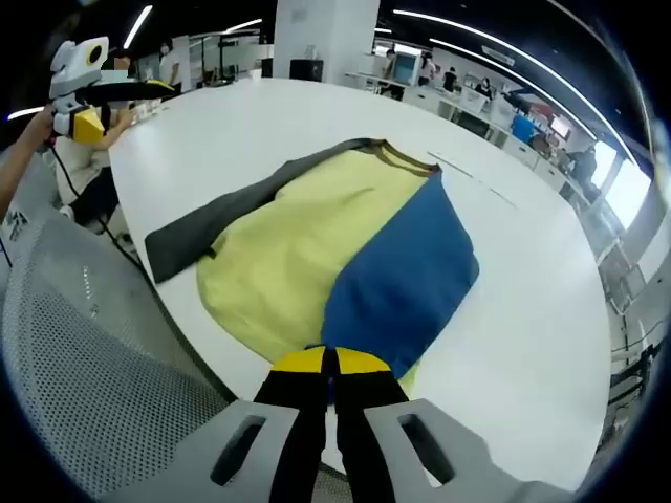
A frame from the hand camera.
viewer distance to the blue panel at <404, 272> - 21.3 centimetres.
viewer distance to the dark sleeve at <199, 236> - 22.5 centimetres.
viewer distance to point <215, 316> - 17.6 centimetres.
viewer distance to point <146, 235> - 22.5 centimetres.
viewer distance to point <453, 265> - 22.6 centimetres.
